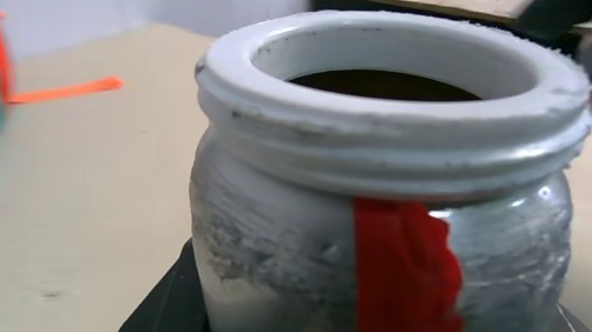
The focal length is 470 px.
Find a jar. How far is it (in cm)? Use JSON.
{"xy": [290, 152], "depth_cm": 5.2}
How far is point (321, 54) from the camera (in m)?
0.066
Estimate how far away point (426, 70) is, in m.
0.067
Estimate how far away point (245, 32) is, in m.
0.061
